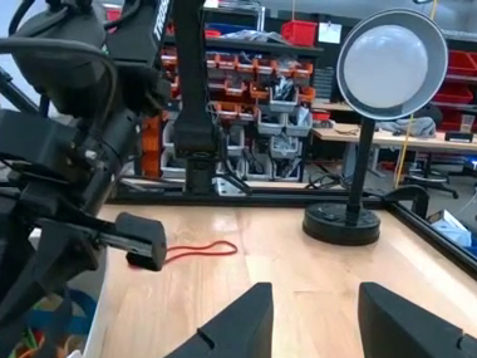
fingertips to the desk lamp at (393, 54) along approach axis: 0.404 meters
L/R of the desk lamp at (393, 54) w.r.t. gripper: right
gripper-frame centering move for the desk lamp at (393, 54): right by 0.123 meters and up by 0.077 meters
